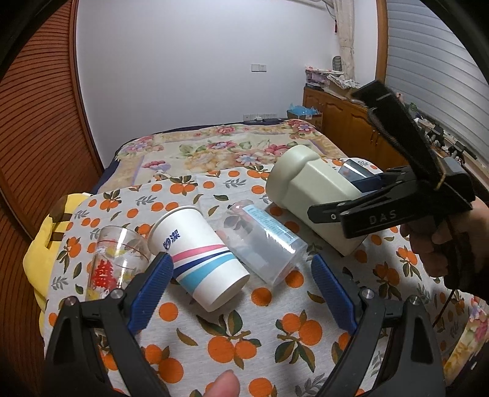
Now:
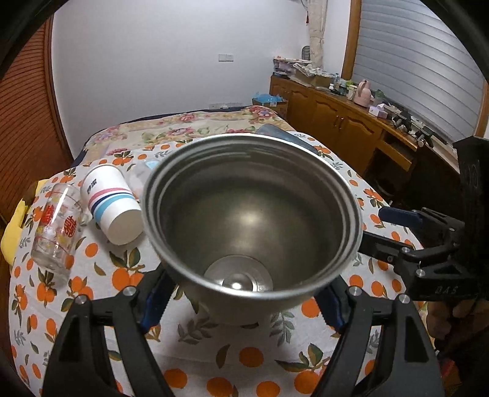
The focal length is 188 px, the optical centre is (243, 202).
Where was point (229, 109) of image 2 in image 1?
[265, 121]
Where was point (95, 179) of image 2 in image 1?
[175, 230]
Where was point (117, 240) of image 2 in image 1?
[215, 307]
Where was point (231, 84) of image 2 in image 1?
[264, 95]
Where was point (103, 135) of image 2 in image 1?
[136, 145]
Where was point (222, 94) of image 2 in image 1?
[255, 105]
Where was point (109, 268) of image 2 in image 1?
[200, 337]
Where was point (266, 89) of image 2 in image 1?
[300, 101]
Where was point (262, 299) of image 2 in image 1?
moved
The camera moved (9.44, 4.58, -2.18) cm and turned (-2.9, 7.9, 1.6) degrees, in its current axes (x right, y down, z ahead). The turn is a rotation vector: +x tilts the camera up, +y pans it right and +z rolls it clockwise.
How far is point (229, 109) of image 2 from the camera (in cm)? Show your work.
In image 1: (265, 121)
Lens distortion: too large to triangulate
Depth ~ 139.3 cm
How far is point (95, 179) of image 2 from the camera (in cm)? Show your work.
In image 1: (175, 230)
Lens distortion: too large to triangulate
Depth ~ 16.8 cm
